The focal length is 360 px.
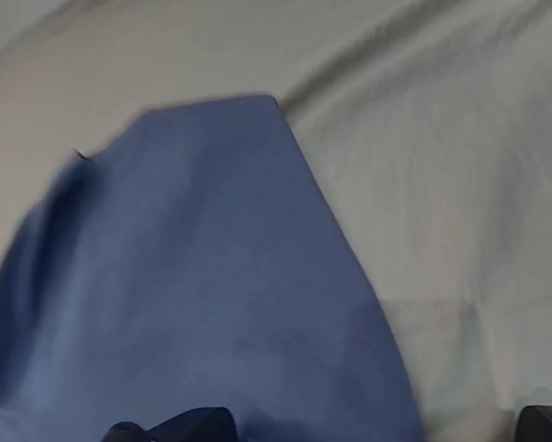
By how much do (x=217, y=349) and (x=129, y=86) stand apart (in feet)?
0.845

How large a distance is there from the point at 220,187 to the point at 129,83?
0.650 feet

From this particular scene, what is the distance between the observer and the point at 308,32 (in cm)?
26.4

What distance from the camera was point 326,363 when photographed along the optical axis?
0.362ft

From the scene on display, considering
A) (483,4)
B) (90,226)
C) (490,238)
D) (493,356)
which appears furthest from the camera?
(483,4)

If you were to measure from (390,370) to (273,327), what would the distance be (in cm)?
4.3

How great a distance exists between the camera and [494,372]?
0.093 meters

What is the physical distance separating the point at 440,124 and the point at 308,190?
0.076 meters

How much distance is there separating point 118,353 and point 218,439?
0.061 metres

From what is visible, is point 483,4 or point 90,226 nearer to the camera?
point 90,226

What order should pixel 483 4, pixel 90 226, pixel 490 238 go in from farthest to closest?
pixel 483 4 > pixel 90 226 > pixel 490 238

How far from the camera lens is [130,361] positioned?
0.133 metres

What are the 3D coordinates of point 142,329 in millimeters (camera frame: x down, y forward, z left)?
(42, 140, 56)

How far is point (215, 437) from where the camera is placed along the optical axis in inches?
3.79

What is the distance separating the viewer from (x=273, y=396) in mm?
114

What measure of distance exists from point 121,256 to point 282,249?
7.9 cm

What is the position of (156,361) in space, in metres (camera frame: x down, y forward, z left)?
(0.051, 0.130, 0.048)

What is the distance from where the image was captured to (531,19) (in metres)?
0.218

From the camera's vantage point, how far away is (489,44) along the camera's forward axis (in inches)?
7.98

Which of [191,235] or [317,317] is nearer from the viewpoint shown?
[317,317]

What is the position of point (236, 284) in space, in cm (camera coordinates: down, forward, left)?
(2.4, 13.9, 1.6)

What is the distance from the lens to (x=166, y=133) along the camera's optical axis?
0.212 metres

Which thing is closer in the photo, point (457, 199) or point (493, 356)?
point (493, 356)
